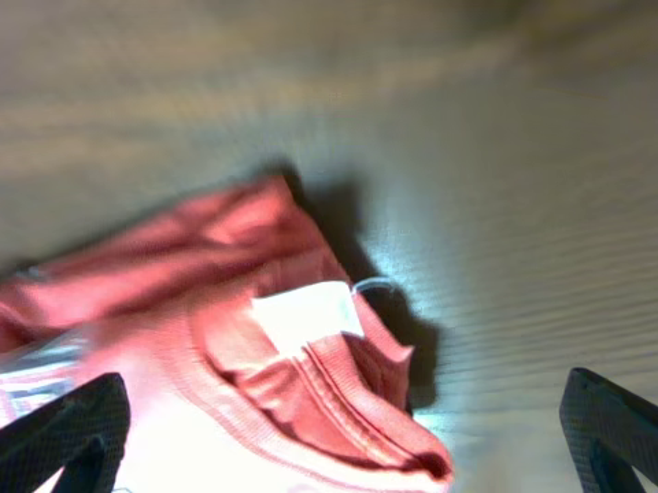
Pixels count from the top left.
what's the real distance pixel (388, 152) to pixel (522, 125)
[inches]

2.2

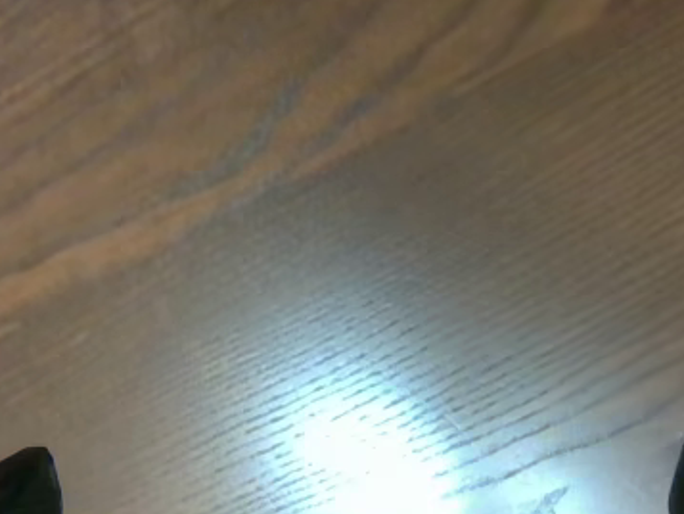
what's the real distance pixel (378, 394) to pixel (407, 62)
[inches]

5.6

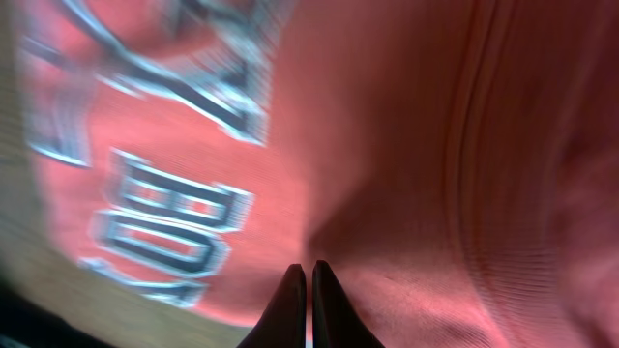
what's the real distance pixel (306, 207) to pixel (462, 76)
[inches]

3.3

